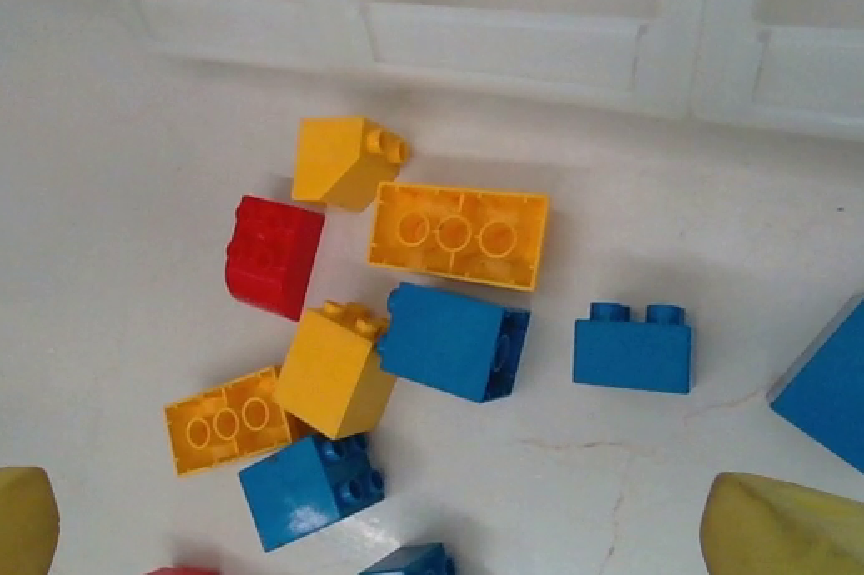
* **lens-to-small blue brick near column 632, row 347 distance:** 18.7 centimetres
* **the yellow brick near column 341, row 160 forward distance from tips along the gripper's pointing direction:** 16.5 centimetres
* **jaw tip to the blue block near column 452, row 340 distance:** 12.3 centimetres
* **the small blue brick near column 632, row 347 horizontal offset from tool tip:** 7.3 centimetres right
* **sideways offset of the yellow brick near column 341, row 160 from fingertips:** 1.4 centimetres left
